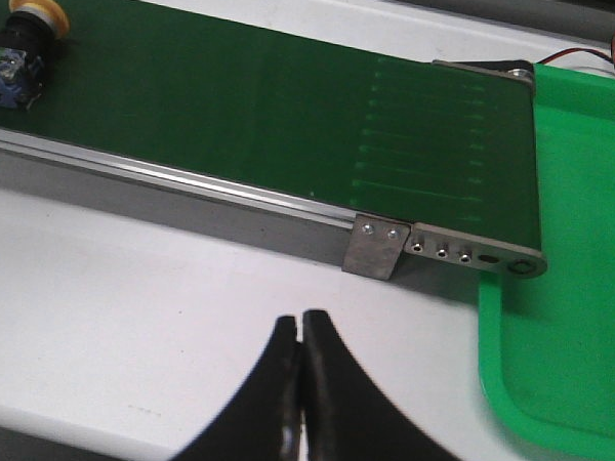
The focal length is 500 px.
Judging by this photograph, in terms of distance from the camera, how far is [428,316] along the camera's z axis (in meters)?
0.35

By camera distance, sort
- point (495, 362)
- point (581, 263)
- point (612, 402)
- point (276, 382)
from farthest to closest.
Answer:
1. point (581, 263)
2. point (612, 402)
3. point (495, 362)
4. point (276, 382)

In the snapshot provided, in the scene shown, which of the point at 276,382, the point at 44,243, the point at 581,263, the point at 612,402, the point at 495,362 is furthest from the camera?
the point at 581,263

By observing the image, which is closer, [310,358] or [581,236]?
[310,358]

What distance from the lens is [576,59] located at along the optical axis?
51.1 cm

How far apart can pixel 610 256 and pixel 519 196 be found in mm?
122

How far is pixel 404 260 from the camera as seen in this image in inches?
14.50

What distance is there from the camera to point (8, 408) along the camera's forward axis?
0.29 m

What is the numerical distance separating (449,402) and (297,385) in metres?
0.26

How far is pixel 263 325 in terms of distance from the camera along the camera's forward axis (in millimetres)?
333

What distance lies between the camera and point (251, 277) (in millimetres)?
351

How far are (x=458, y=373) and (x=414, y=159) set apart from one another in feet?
0.46

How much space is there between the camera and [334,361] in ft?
0.29

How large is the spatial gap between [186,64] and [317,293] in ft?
0.61

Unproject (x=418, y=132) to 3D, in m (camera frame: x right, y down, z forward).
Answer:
(0.075, -0.066, 0.341)

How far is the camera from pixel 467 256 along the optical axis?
0.999 feet

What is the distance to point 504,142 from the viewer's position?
0.34m

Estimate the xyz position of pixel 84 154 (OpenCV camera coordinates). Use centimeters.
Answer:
(-13.9, -4.8, 31.2)

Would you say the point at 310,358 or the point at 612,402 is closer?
the point at 310,358

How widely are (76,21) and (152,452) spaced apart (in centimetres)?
30.3

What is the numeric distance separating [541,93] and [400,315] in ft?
0.85

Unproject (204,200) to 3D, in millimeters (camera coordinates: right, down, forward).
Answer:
(-66, -19, 322)

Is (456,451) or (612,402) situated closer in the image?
(456,451)
